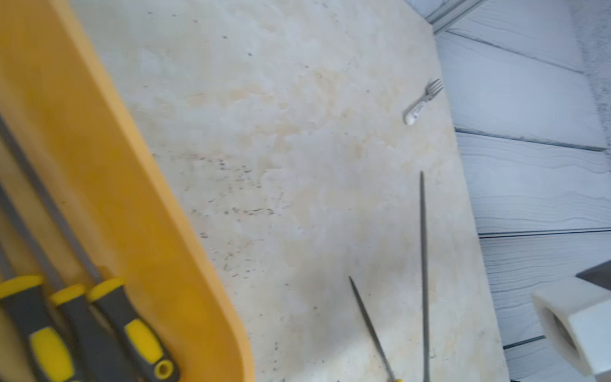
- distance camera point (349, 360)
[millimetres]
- approx. 270 millimetres
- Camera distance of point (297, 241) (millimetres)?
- approx. 262 millimetres
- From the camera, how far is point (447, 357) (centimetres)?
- approx. 40.8 centimetres
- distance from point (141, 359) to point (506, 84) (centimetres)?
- approx. 73.1 centimetres
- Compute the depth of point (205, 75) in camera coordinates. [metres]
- approx. 0.241 metres
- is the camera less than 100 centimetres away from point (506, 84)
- yes
